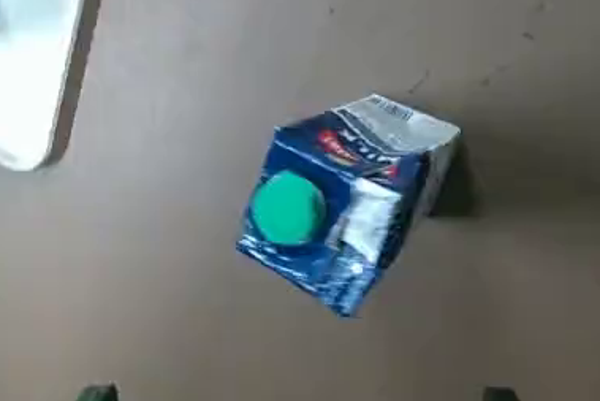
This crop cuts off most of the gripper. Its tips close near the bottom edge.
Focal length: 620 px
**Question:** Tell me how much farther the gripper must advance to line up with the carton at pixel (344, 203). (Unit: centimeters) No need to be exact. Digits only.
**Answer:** 13

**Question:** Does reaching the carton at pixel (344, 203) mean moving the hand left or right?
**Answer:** right

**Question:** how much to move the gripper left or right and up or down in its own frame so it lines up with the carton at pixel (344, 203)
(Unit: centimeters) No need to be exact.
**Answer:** right: 1 and up: 3

